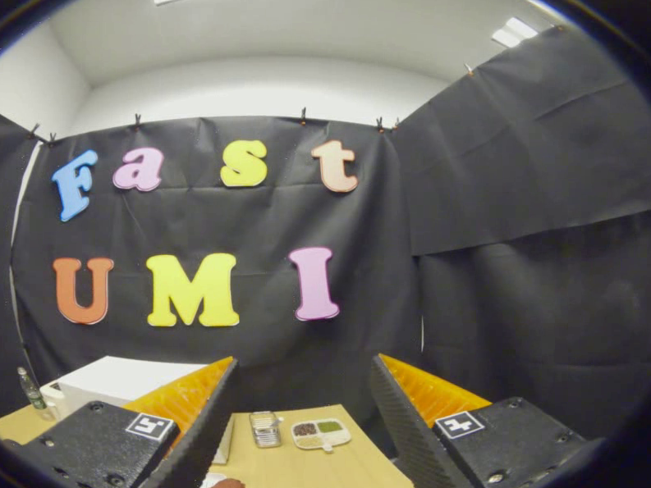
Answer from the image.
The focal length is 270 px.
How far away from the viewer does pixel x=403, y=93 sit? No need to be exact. 63 inches
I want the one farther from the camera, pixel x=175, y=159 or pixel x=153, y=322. pixel x=175, y=159
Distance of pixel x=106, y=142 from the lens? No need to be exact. 31 inches
